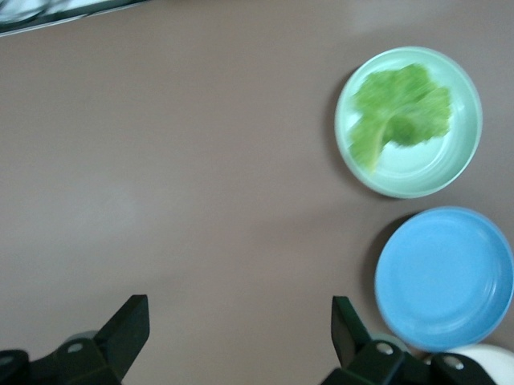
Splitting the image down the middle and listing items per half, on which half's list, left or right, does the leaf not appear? left
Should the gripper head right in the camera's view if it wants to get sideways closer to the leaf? yes
